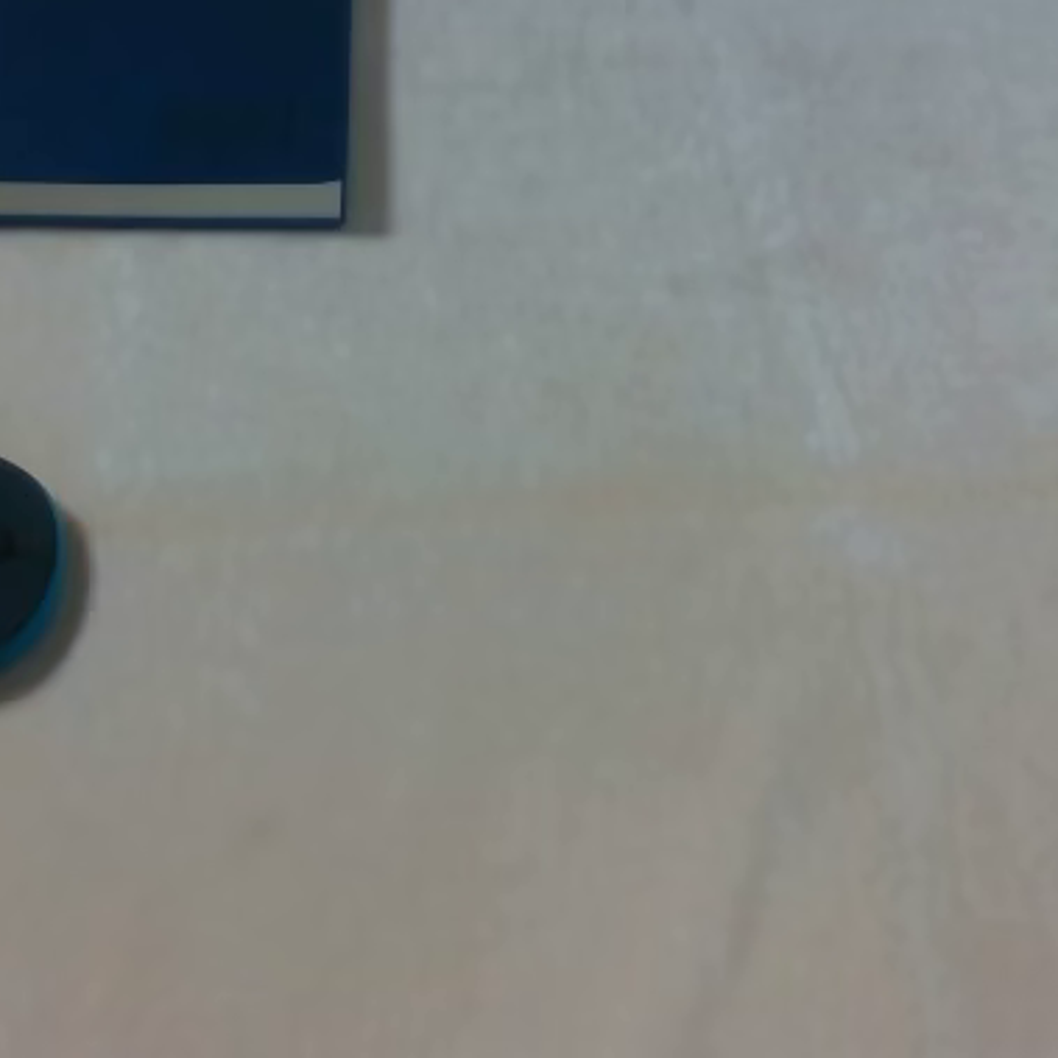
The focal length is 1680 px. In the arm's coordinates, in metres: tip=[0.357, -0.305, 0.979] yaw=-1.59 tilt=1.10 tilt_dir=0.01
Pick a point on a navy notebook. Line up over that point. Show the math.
Navy notebook: pixel (96, 23)
Going straight down, the gripper lands: below the picture
Offset right in the picture ≈ -0.119 m
Offset up in the picture ≈ 0.371 m
Picture right, in the arm's axes = (cos(yaw), sin(yaw)) = (cos(-1.59), sin(-1.59)) = (-0.019, -1.000)
Picture up, in the arm's axes = (-sin(yaw), cos(yaw)) = (1.000, -0.019)
Move = offset right × picture right + offset up × picture up = -0.119 × (-0.019, -1.000) + 0.371 × (1.000, -0.019) = (0.373, 0.112) m
Goal = tip + move = (0.357, -0.305) + (0.373, 0.112) = (0.730, -0.193) m
Length of the move = √(0.373² + 0.112²) = 0.389 m
Lined up before moving (within 0.02 m)? 0.389 ≥ 0.02, so no
